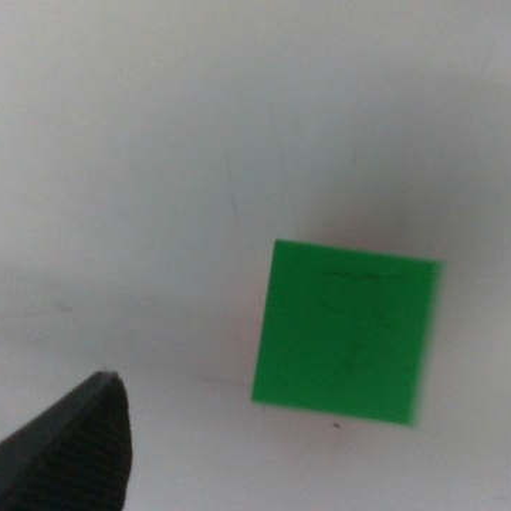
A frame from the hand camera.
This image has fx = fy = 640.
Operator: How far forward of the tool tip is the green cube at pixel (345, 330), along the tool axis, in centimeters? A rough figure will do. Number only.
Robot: 7
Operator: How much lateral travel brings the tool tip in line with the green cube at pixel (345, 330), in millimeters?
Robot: right: 10
